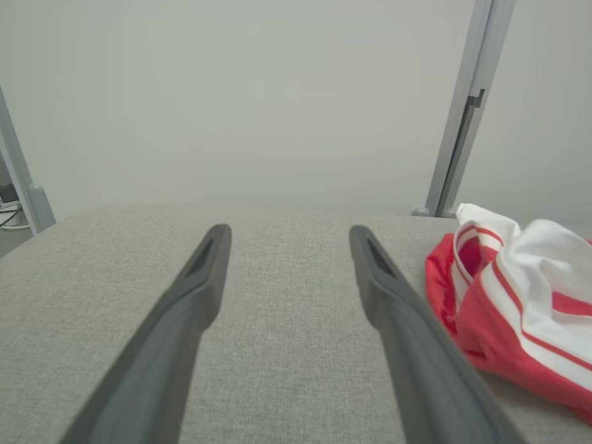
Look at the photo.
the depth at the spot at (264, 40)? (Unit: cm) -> 57.0 cm.
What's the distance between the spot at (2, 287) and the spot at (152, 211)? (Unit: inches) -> 6.9 in.
